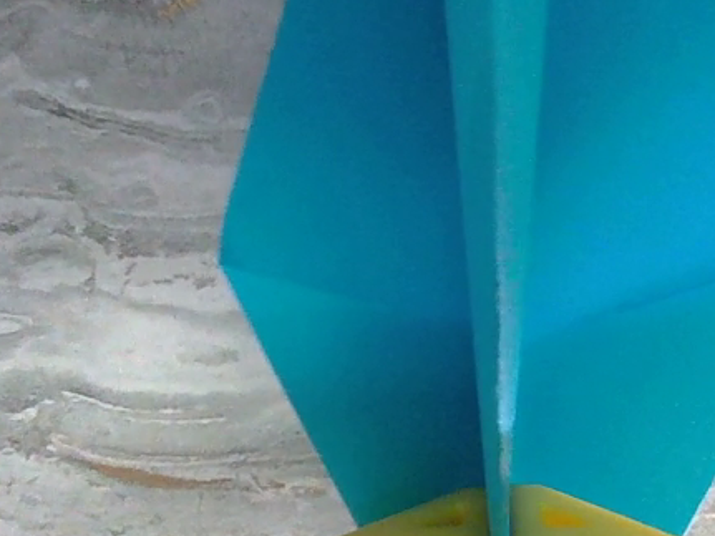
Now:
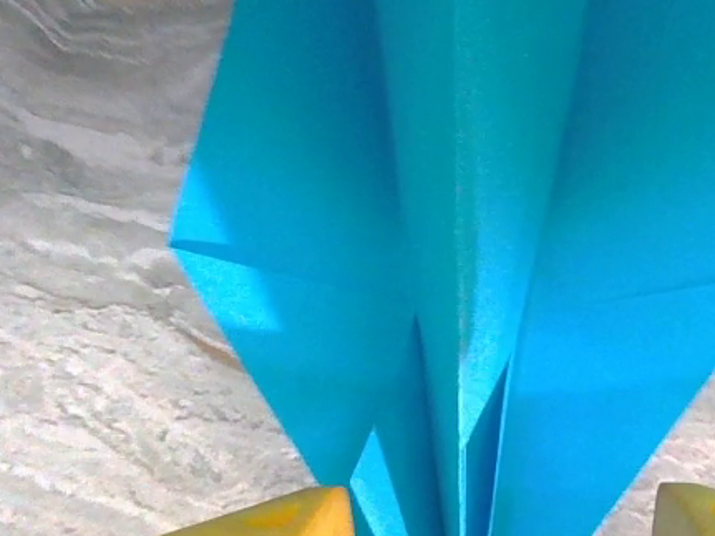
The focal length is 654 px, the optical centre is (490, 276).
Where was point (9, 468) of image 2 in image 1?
out of view
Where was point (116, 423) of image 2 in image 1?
out of view
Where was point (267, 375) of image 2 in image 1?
moved
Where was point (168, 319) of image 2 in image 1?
[43, 448]
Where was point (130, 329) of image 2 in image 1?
out of view
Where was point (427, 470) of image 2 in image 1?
out of view
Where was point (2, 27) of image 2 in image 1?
out of view
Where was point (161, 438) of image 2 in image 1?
out of view
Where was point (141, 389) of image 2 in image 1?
out of view
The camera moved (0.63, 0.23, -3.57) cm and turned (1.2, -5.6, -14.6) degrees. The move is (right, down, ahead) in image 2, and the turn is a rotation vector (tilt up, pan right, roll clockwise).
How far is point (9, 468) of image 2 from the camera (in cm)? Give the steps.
Match in image 1: out of view, so can't triangulate
Depth by eye: about 15.1 cm
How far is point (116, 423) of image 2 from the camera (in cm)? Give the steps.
Match in image 1: out of view, so can't triangulate
Depth by eye: about 14.9 cm
